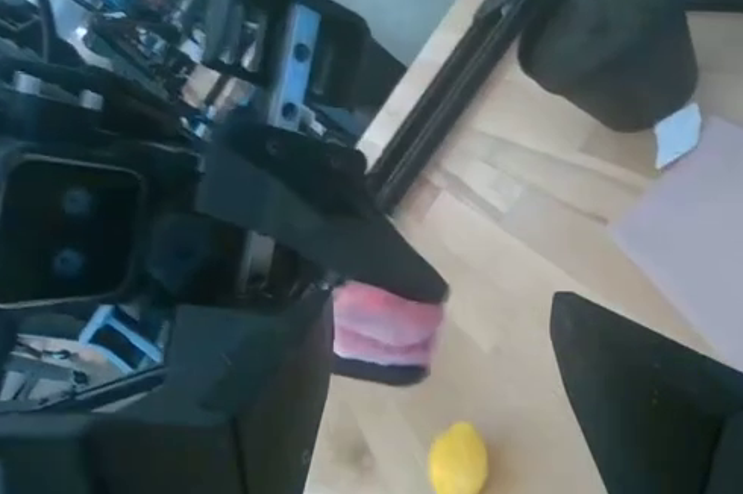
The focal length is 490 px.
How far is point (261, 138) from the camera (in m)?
0.158
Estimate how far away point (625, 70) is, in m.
0.328
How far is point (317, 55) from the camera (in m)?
0.185
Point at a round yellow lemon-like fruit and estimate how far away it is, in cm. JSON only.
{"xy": [458, 450], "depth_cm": 34.5}
